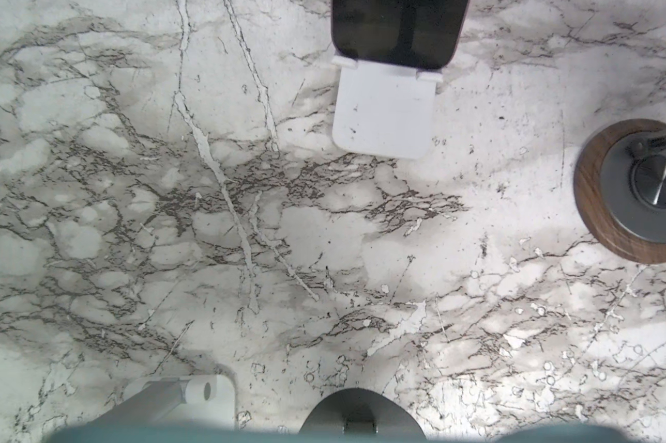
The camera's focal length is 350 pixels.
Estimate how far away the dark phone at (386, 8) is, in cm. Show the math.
Physical size ≈ 6.9 cm
Edges: (332, 8), (466, 8)
Apparent size = 466 − 332 = 134 px
Depth = focal length × physical size / apparent size = 350 × 6.9 / 134 = 18.0 cm
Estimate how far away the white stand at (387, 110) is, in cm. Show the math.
Physical size ≈ 6.5 cm
Edges: (336, 102), (431, 117)
Apparent size = √((431 − 336)² + (117 − 102)²) = 96 px
Depth = focal length × physical size / apparent size = 350 × 6.5 / 96 = 23.7 cm
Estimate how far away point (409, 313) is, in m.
0.223
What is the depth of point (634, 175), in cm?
22.4
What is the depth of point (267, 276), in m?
0.226
